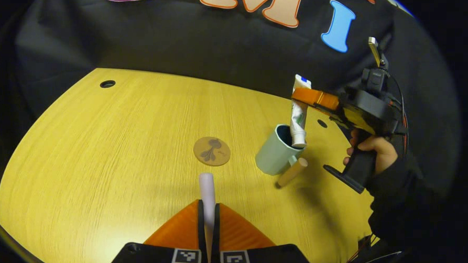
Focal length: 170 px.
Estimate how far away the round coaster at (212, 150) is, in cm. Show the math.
True span ≈ 8.8 cm
Opposite edges: (193, 151), (230, 151)
Span in the image = 230 - 193 = 37 px
Distance from the camera = focal length · true span / span in the image = 170 · 8.8 / 37 = 40.4 cm
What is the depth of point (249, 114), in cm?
52.9
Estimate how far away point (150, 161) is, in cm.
31.7
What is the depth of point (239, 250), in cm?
6.8
